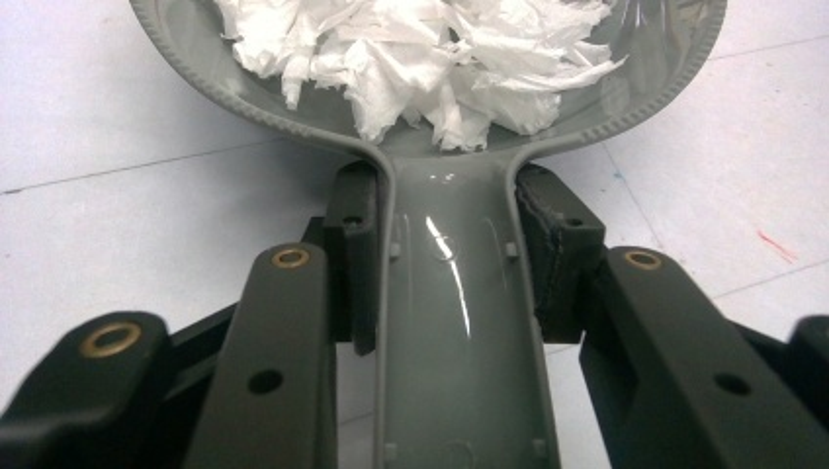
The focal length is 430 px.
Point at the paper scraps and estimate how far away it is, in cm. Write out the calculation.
Position in the image: (421, 59)
Endpoints: (259, 75), (607, 75)
Size in pixels = 607 - 259 = 348 px
Real size ≈ 9.1 cm
Distance = focal length · real size / size in pixels = 430 · 9.1 / 348 = 11.2 cm
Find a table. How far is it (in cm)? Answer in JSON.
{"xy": [777, 245], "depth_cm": 14.4}
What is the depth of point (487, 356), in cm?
7.6
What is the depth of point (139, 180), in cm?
13.2
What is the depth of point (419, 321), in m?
0.08
